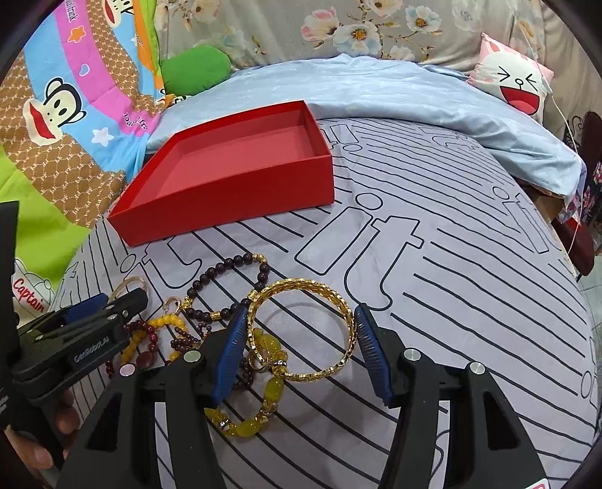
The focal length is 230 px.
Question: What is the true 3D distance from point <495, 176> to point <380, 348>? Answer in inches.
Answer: approx. 11.9 in

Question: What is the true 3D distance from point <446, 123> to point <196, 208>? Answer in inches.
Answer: approx. 17.0 in

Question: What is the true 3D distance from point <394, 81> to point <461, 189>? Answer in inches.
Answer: approx. 19.5 in

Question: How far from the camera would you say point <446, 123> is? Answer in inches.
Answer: approx. 12.6 in

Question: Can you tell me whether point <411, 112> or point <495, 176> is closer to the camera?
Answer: point <495, 176>

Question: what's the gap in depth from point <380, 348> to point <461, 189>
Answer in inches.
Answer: approx. 5.1 in

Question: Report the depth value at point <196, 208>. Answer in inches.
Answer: approx. 7.8 in

